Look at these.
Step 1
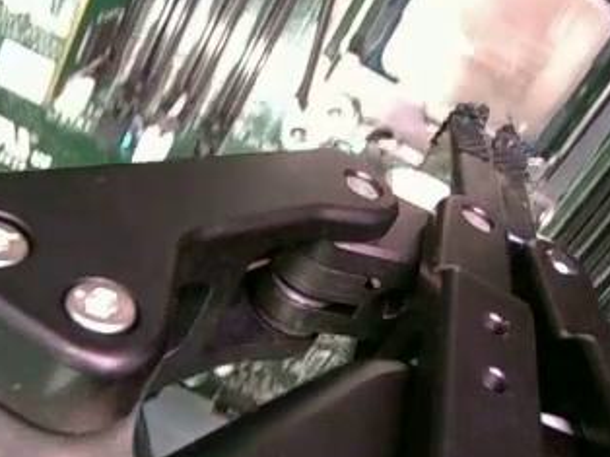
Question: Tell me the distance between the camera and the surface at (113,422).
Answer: around 7.5 centimetres

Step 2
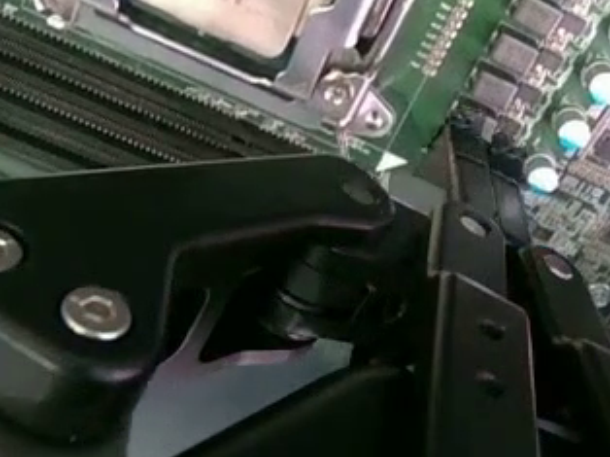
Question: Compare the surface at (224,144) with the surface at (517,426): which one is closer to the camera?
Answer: the surface at (517,426)

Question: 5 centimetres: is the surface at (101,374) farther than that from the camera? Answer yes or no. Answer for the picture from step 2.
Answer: yes

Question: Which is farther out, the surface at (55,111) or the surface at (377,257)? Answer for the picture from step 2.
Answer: the surface at (55,111)

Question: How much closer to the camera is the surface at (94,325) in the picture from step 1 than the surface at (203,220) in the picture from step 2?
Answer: 2.1 centimetres

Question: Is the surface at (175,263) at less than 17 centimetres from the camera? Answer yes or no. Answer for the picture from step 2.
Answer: yes

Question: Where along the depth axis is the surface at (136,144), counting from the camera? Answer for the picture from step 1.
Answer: around 18.9 centimetres

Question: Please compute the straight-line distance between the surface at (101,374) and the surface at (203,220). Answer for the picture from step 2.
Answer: around 2.7 centimetres

